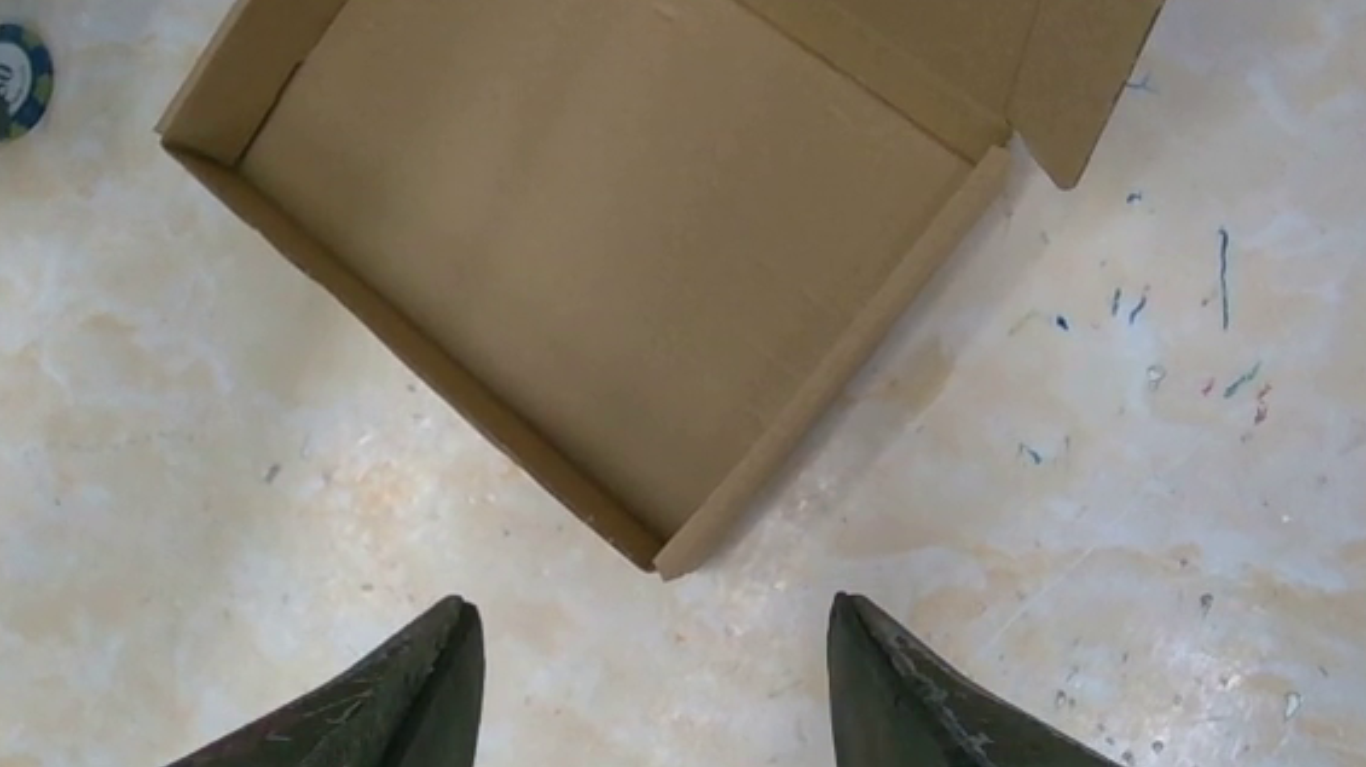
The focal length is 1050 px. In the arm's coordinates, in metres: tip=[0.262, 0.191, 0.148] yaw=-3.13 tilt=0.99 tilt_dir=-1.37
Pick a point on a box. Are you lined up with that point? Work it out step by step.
Box: at (608, 117)
Going straight down, the gripper lands at: (796, 597)
Gap right in the picture ≈ -0.052 m
Gap up in the picture ≈ 0.135 m
Picture right, in the arm's axes = (cos(yaw), sin(yaw)) = (cos(-3.13), sin(-3.13)) = (-1.000, -0.012)
Picture up, in the arm's axes = (-sin(yaw), cos(yaw)) = (0.012, -1.000)
Move = gap right · picture right + gap up · picture up = -0.052 · (-1.000, -0.012) + 0.135 · (0.012, -1.000) = (0.054, -0.134) m
Goal = tip + move = (0.262, 0.191) + (0.054, -0.134) = (0.316, 0.057) m
Distance to move = √(0.054² + (-0.134)²) = 0.144 m
Lined up (within 0.02 m)? 0.144 ≥ 0.02, so no
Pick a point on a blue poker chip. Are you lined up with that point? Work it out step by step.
Blue poker chip: at (8, 56)
Going straight down, the gripper lands at: (796, 597)
Gap right in the picture ≈ -0.271 m
Gap up in the picture ≈ 0.180 m
Picture right, in the arm's axes = (cos(yaw), sin(yaw)) = (cos(-3.13), sin(-3.13)) = (-1.000, -0.012)
Picture up, in the arm's axes = (-sin(yaw), cos(yaw)) = (0.012, -1.000)
Move = gap right · picture right + gap up · picture up = -0.271 · (-1.000, -0.012) + 0.180 · (0.012, -1.000) = (0.273, -0.177) m
Goal = tip + move = (0.262, 0.191) + (0.273, -0.177) = (0.535, 0.014) m
Distance to move = √(0.273² + (-0.177)²) = 0.325 m
Lined up (within 0.02 m)? 0.325 ≥ 0.02, so no
